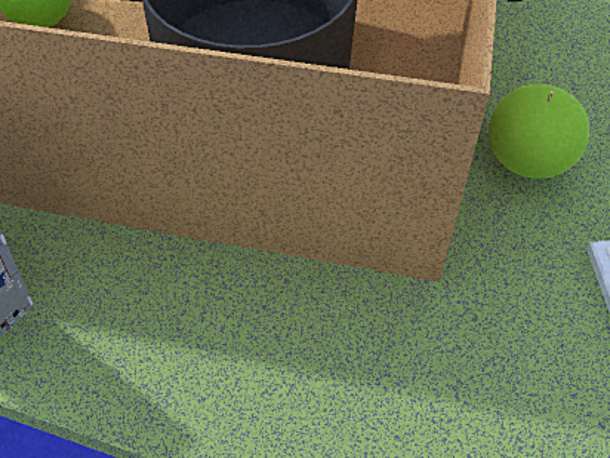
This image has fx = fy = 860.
What's the depth to the surface at (135, 140)?
a. 37in
b. 25in
b
What's the depth to the surface at (510, 307)?
a. 28in
b. 49in
a
What's the depth to the surface at (264, 27)?
a. 7in
b. 12in
c. 20in
d. 35in
d
What's the depth to the surface at (159, 191)?
a. 9in
b. 27in
c. 16in
b
What's the depth to the surface at (243, 454)?
a. 36in
b. 12in
c. 25in
d. 17in
c
What's the depth to the surface at (46, 65)?
a. 36in
b. 10in
c. 15in
d. 23in
d
distance the surface at (46, 65) and the surface at (135, 140)
a. 2in
b. 3in
b
What's the z-distance of the surface at (253, 134) from the camera?
a. 153in
b. 45in
c. 83in
d. 24in
d
